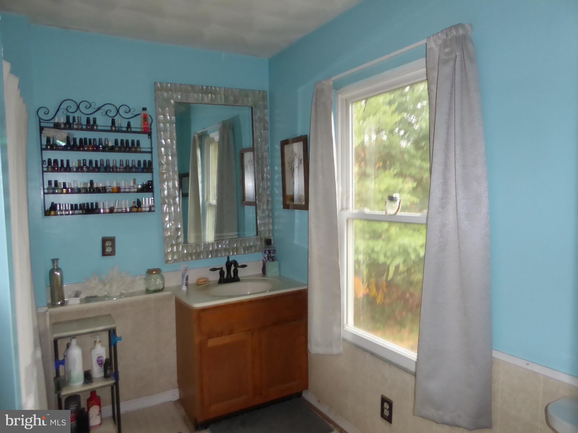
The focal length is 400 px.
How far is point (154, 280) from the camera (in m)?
2.548
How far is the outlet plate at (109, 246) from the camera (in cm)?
253.7
